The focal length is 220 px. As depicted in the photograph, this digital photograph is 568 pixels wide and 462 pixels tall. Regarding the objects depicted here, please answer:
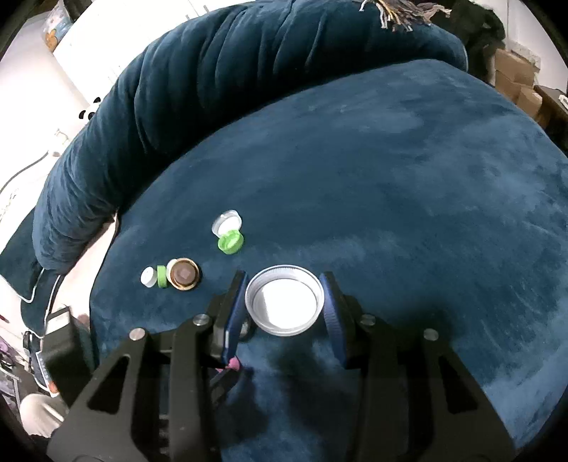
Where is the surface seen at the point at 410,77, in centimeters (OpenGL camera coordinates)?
(28.4, 32.6, -32.8)

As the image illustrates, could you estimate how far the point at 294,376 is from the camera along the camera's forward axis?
0.15m

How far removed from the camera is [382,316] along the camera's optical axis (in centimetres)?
14.8

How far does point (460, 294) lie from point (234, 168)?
36.8 cm

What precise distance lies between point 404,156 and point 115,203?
0.70m

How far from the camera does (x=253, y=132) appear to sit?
42.0cm

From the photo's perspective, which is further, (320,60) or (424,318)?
(320,60)

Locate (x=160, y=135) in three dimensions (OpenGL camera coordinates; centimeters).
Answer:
(-28.9, 22.0, -44.0)

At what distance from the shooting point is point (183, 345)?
0.212ft

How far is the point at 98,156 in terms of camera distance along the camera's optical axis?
0.38 metres

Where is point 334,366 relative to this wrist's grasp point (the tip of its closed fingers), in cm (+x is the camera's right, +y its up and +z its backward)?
(4.1, -7.1, -1.1)

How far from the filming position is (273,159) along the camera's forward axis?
337 millimetres

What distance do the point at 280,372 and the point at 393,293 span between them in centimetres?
11.5

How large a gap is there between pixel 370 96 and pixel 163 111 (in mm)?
440

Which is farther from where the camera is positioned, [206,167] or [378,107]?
[206,167]

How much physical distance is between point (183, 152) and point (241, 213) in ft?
1.15

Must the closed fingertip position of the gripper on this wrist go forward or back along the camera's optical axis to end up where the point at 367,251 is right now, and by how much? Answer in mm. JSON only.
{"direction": "forward", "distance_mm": 57}

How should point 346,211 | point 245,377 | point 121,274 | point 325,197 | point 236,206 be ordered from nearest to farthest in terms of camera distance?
point 245,377 < point 346,211 < point 325,197 < point 236,206 < point 121,274

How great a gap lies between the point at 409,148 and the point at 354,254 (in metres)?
0.17

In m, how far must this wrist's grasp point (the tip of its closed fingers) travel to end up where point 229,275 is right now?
0.12

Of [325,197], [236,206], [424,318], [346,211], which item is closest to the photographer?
[424,318]

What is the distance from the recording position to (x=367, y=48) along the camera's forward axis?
0.35m

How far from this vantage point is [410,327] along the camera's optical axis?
5.20 inches

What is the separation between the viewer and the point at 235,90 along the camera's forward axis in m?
0.41

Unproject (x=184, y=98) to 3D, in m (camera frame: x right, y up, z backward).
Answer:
(-0.214, 0.285, -0.392)

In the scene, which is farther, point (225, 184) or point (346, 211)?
point (225, 184)

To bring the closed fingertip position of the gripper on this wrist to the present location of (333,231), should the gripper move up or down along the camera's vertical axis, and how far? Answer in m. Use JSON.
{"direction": "up", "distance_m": 0.032}
